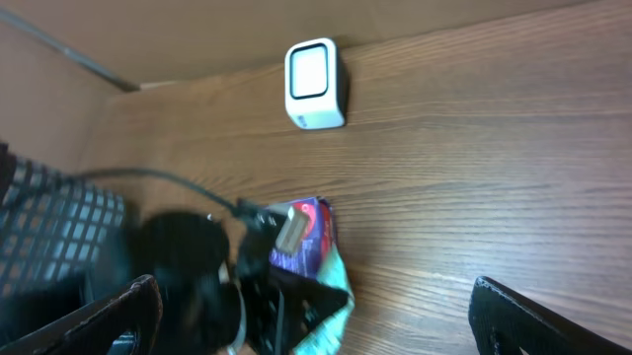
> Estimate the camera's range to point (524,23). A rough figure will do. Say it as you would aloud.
forty-five centimetres
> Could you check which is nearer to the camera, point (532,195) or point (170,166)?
point (532,195)
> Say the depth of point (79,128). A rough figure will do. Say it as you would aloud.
ninety-seven centimetres
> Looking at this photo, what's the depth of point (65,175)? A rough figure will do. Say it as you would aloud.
fifty-nine centimetres
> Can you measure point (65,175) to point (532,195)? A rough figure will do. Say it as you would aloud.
seventy-five centimetres
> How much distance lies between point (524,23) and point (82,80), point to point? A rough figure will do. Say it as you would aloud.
one hundred thirteen centimetres
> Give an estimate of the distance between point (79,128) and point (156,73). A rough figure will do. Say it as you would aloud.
thirty-four centimetres
